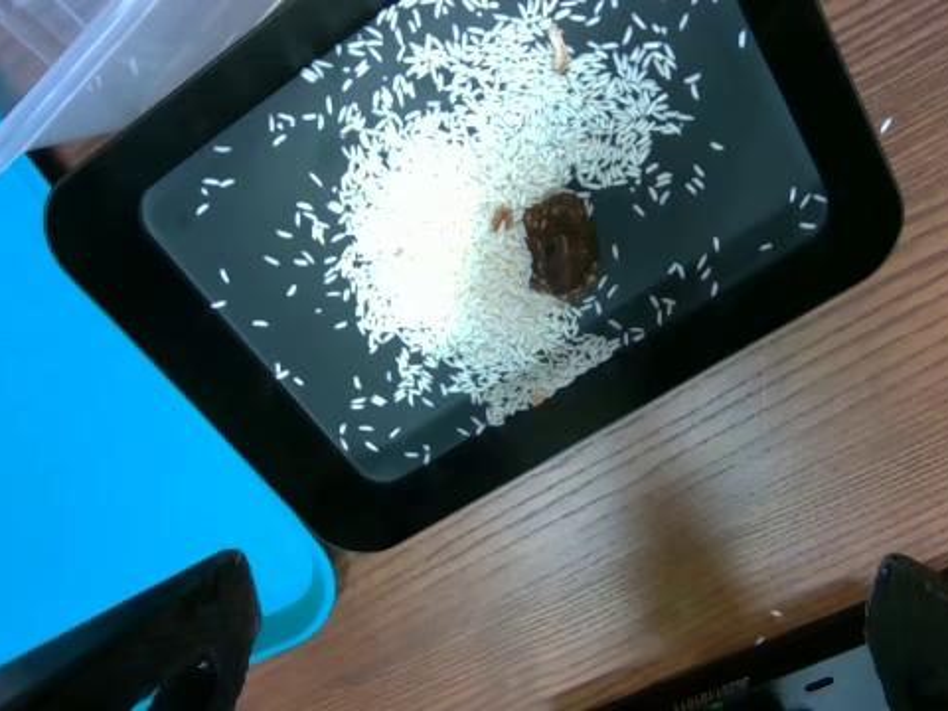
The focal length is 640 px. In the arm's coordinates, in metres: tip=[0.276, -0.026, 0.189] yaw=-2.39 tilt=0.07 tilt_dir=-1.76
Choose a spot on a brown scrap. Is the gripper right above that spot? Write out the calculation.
Brown scrap: at (563, 241)
Where the gripper would land: (536, 273)
Error right in the picture ≈ 0.012 m
Error up in the picture ≈ 0.014 m
Picture right, in the arm's axes = (cos(yaw), sin(yaw)) = (cos(-2.39), sin(-2.39)) = (-0.731, -0.683)
Picture up, in the arm's axes = (-sin(yaw), cos(yaw)) = (0.683, -0.731)
Move = error right · picture right + error up · picture up = 0.012 · (-0.731, -0.683) + 0.014 · (0.683, -0.731) = (0.001, -0.018) m
Goal = tip + move = (0.276, -0.026) + (0.001, -0.018) = (0.277, -0.044) m
Distance to move = √(0.001² + (-0.018)²) = 0.018 m
Lined up (within 0.02 m)? 0.018 < 0.02, so yes
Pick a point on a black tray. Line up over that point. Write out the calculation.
Black tray: at (168, 198)
Where the gripper would land: (536, 273)
Error right in the picture ≈ -0.150 m
Error up in the picture ≈ 0.027 m
Picture right, in the arm's axes = (cos(yaw), sin(yaw)) = (cos(-2.39), sin(-2.39)) = (-0.731, -0.683)
Picture up, in the arm's axes = (-sin(yaw), cos(yaw)) = (0.683, -0.731)
Move = error right · picture right + error up · picture up = -0.150 · (-0.731, -0.683) + 0.027 · (0.683, -0.731) = (0.128, 0.083) m
Goal = tip + move = (0.276, -0.026) + (0.128, 0.083) = (0.404, 0.057) m
Distance to move = √(0.128² + 0.083²) = 0.153 m
Lined up before moving (within 0.02 m)? 0.153 ≥ 0.02, so no
